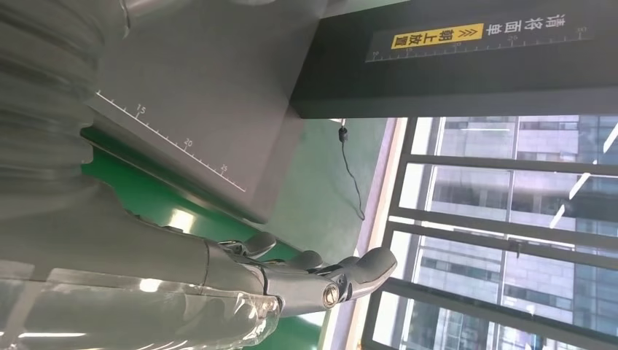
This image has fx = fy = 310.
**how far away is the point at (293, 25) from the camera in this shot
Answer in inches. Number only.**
15.1

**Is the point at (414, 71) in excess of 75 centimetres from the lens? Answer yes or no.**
No.

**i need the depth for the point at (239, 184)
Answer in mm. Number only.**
333

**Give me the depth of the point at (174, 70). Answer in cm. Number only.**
25.8

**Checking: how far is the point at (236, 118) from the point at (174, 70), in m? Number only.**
0.078

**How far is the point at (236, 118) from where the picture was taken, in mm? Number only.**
320

